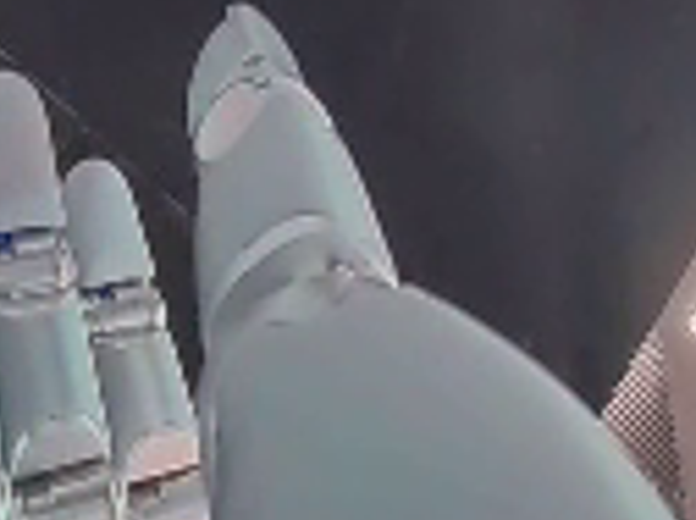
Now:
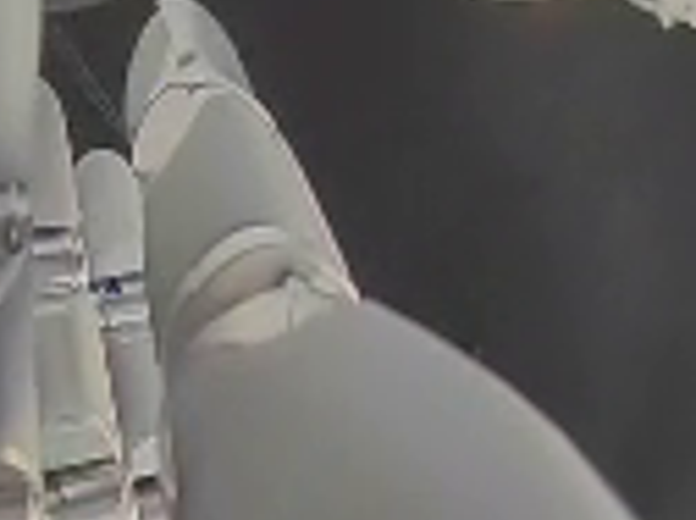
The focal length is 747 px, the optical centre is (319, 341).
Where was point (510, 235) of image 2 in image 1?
[399, 2]
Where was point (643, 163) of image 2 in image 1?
out of view
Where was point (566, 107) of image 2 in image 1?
out of view
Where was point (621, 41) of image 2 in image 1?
out of view
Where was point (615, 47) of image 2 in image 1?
out of view
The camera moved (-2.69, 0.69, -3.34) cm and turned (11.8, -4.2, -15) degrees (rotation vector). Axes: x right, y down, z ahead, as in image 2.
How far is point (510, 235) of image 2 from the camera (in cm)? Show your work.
Match in image 1: (399, 2)
Lens distortion: too large to triangulate
Depth ≈ 99.4 cm
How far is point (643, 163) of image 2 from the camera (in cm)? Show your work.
Match in image 1: out of view, so can't triangulate
Depth ≈ 93.6 cm
